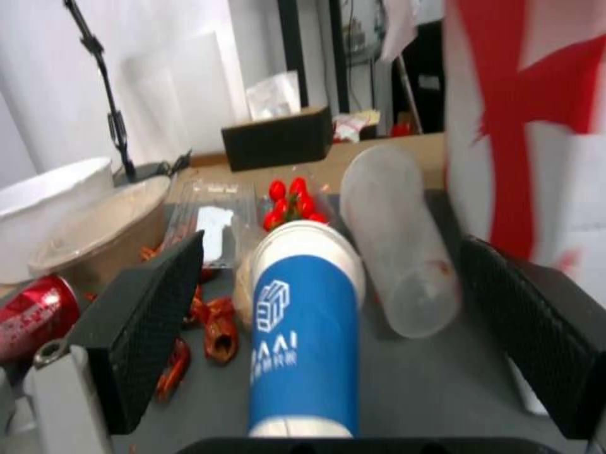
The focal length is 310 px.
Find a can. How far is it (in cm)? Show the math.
Position in the image: (308, 281)
Opposite edges: (252, 328), (357, 329)
Span in the image = √((357 − 252)² + (329 − 328)²) = 105 px
Real span ≈ 6.7 cm
Depth = focal length × real span / span in the image = 310 × 6.7 / 105 = 19.8 cm
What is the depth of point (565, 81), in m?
0.132
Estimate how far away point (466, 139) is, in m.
0.246
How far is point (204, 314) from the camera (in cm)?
29.5
